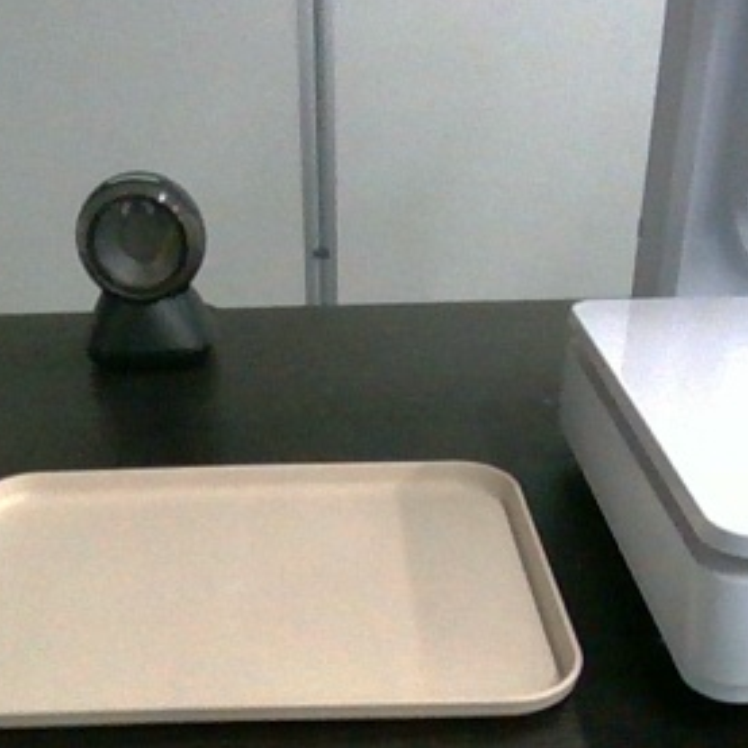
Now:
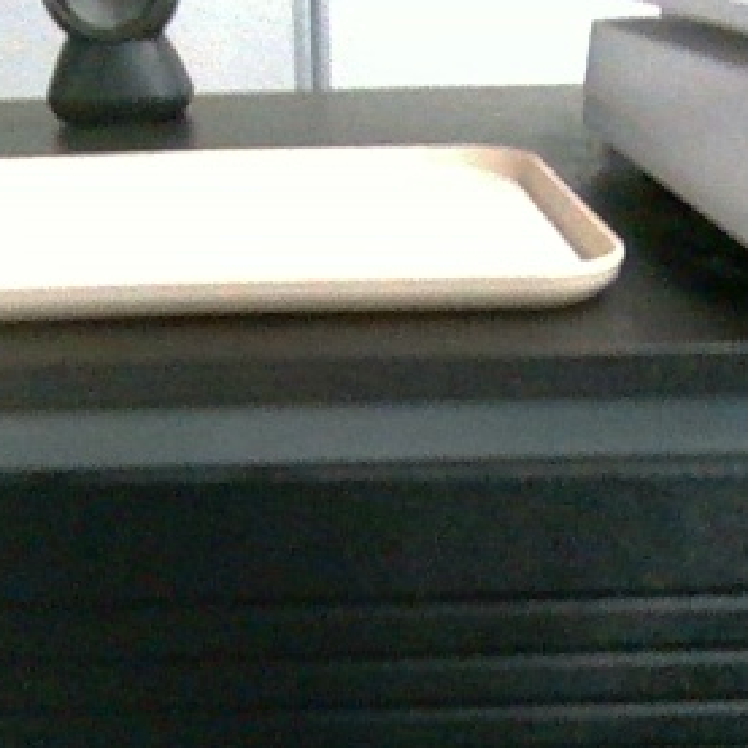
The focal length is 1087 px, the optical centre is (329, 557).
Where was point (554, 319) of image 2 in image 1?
[524, 728]
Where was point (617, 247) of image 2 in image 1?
[576, 656]
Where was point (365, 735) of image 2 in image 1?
out of view
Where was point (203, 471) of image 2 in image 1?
out of view
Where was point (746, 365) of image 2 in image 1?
out of view
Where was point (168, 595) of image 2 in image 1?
out of view
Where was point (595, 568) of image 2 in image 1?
out of view
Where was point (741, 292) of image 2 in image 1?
[676, 695]
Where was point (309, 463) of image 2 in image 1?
out of view
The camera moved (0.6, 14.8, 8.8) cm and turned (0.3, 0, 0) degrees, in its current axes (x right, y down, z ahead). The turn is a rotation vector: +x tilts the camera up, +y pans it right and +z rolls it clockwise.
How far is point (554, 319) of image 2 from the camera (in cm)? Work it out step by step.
Same point in image 1: (524, 728)
Lens distortion: small
Without the rotation = (524, 728) rotated by (-0.3, 0, 0) degrees = (524, 734)
Disparity in y = 734 - 319 = 415 px
Pixels from centre = 734 - 557 = 177 px
Depth = (focal length * move down - pixels from centre * move ahead) / disparity = (1087 * 14.8 - 177 * 8.8) / 415 = (16087.6 - 1557.6) / 415 = 14530 / 415 = 35.0 cm
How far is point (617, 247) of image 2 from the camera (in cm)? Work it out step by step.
Same point in image 1: (576, 656)
Lens distortion: small
Without the rotation = (576, 656) rotated by (-0.3, 0, 0) degrees = (576, 662)
Disparity in y = 662 - 247 = 415 px
Pixels from centre = 662 - 557 = 105 px
Depth = (focal length * move down - pixels from centre * move ahead) / disparity = (1087 * 14.8 - 105 * 8.8) / 415 = (16087.6 - 924) / 415 = 15163.6 / 415 = 36.5 cm
